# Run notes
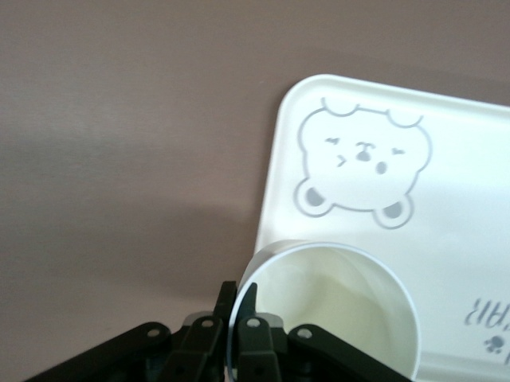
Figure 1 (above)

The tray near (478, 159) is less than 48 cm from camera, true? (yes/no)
Yes.
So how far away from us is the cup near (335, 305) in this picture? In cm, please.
19.3
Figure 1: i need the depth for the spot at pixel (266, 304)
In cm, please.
20.4
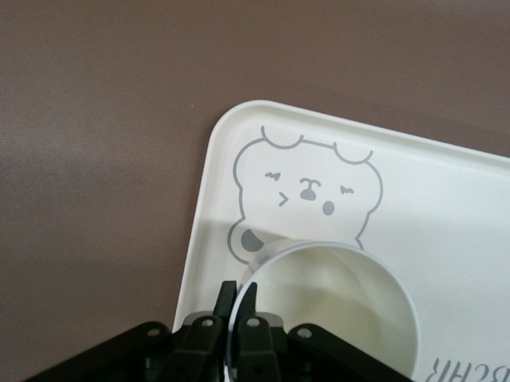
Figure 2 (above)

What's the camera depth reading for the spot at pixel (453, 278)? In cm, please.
22.0
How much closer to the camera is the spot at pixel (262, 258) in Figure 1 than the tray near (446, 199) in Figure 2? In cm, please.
5.4
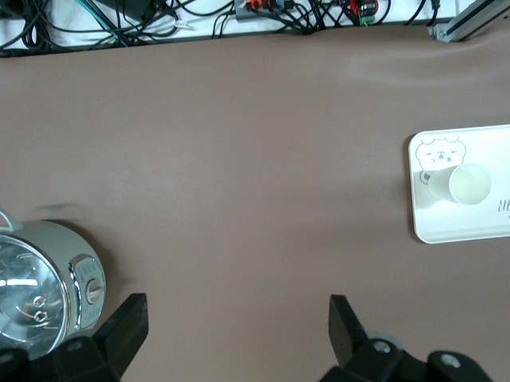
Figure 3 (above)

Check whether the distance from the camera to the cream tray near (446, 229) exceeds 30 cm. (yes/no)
Yes.
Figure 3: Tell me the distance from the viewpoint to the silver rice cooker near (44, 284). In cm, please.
49.3
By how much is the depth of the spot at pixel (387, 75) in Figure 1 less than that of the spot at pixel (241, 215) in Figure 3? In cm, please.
37.2
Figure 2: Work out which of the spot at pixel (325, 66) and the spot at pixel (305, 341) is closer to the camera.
spot at pixel (305, 341)
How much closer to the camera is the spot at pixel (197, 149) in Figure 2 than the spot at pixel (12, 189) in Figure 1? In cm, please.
3.6
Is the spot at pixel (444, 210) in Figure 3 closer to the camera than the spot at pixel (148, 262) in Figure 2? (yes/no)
No.
